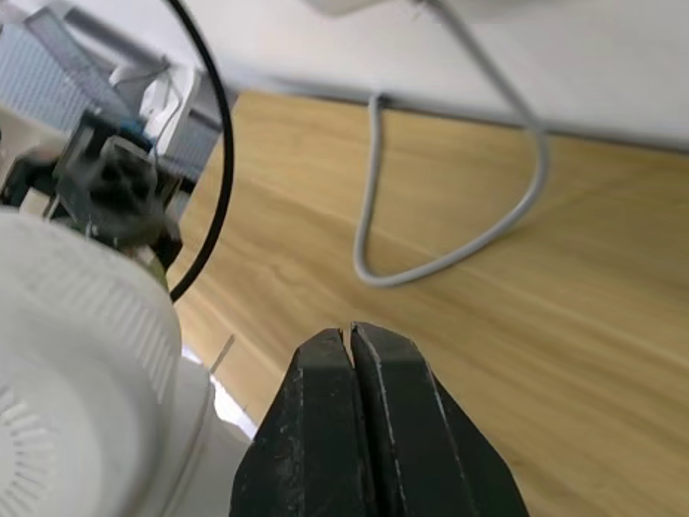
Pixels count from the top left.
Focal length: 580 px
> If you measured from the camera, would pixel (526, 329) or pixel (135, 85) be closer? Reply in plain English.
Pixel (526, 329) sits closer.
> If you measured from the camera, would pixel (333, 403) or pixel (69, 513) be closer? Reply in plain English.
Pixel (333, 403) sits closer.
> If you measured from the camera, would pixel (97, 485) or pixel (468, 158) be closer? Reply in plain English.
Pixel (97, 485) sits closer.
